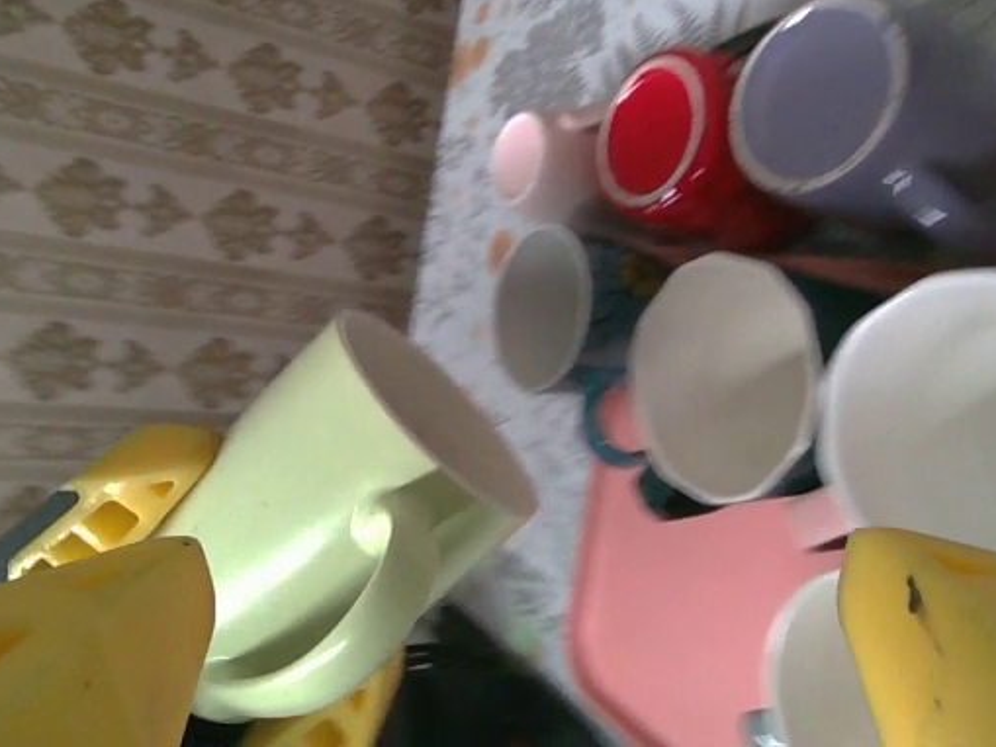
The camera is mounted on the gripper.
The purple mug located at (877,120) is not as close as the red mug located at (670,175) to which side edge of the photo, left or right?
left

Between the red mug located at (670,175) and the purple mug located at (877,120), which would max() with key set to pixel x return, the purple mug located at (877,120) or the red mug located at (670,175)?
the purple mug

